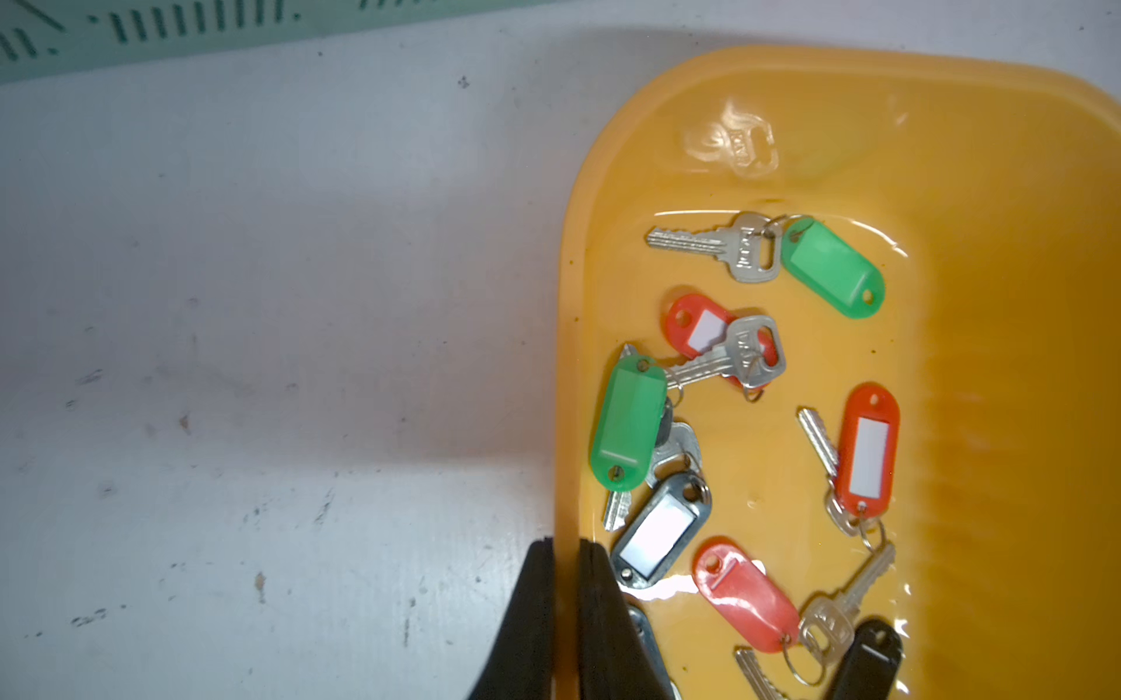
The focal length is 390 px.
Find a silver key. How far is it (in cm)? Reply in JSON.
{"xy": [733, 244], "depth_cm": 15.7}
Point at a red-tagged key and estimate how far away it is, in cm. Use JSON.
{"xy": [733, 584], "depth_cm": 15.5}
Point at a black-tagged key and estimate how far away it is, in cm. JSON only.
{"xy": [870, 664], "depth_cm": 15.6}
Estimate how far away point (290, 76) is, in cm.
14.6
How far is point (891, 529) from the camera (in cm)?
16.4
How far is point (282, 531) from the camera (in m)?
0.146
